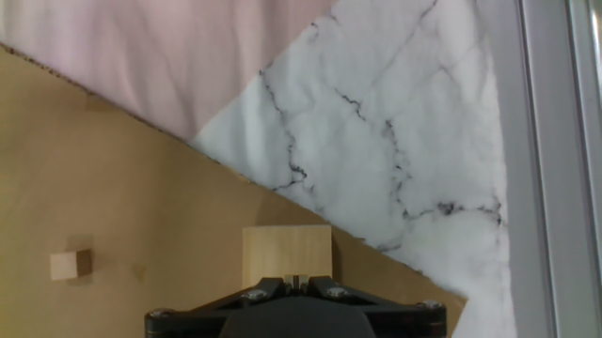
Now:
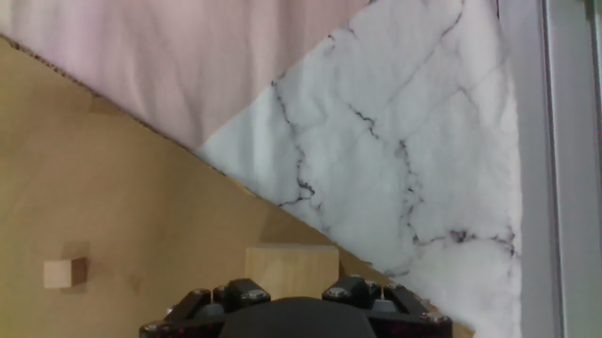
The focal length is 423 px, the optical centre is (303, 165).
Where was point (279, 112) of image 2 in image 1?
[269, 100]
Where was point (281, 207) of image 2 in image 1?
[275, 191]
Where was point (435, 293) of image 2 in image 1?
[427, 264]
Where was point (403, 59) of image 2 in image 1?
[385, 42]
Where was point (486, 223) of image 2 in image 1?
[472, 195]
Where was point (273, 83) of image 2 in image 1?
[261, 72]
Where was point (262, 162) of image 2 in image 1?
[255, 149]
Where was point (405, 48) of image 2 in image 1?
[386, 31]
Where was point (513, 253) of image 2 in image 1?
[499, 221]
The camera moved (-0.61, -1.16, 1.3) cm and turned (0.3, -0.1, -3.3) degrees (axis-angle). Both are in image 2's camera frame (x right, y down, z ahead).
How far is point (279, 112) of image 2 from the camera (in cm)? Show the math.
Same point in image 1: (269, 100)
Lens distortion: small
With the camera's turn undone = (269, 100) rotated by (-0.3, 0.1, 3.3) degrees = (274, 100)
Disparity in y = 100 − 112 = -12 px
Pixels from centre = 100 − 165 = -65 px
Depth = (focal length × move down − pixels from centre × move ahead) / disparity = (423 × (-1.16) − (-65) × 1.3) / (-12) = (-490.68 − (-84.5)) / (-12) = -406.18 / (-12) = 33.8 cm
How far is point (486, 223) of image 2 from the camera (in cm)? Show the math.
Same point in image 1: (472, 195)
Lens distortion: small
With the camera's turn undone = (472, 195) rotated by (-0.3, 0.1, 3.3) degrees = (471, 207)
Disparity in y = 207 − 223 = -16 px
Pixels from centre = 207 − 165 = 42 px
Depth = (focal length × move down − pixels from centre × move ahead) / disparity = (423 × (-1.16) − 42 × 1.3) / (-16) = (-490.68 − 54.6) / (-16) = -545.28 / (-16) = 34.1 cm
